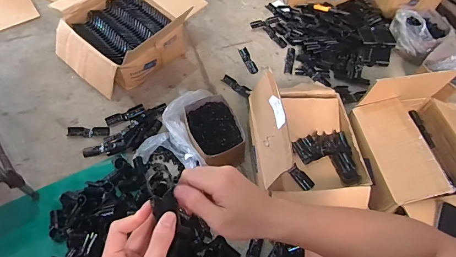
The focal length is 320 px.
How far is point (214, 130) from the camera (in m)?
0.98
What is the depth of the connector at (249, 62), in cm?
123.7
